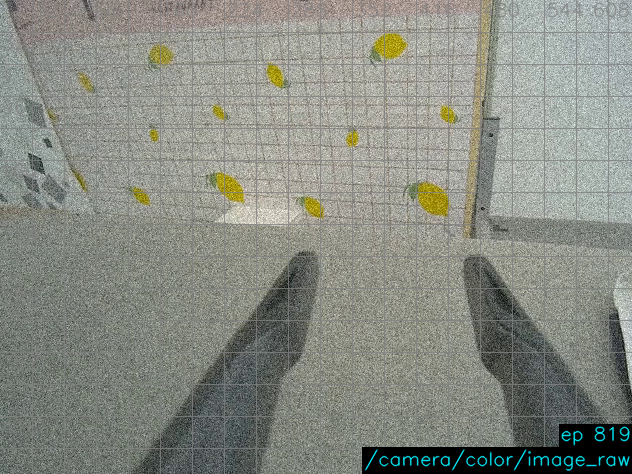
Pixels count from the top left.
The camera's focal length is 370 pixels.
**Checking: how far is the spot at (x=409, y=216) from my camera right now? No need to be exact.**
approx. 36 inches

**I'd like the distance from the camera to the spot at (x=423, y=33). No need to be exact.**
approx. 27 inches

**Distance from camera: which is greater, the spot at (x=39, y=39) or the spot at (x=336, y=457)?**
the spot at (x=39, y=39)

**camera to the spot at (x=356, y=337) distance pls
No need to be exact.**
approx. 12 inches

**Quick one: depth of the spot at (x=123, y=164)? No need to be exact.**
approx. 46 inches

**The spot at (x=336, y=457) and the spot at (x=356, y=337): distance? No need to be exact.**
approx. 4 inches

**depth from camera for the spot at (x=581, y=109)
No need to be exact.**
approx. 30 inches

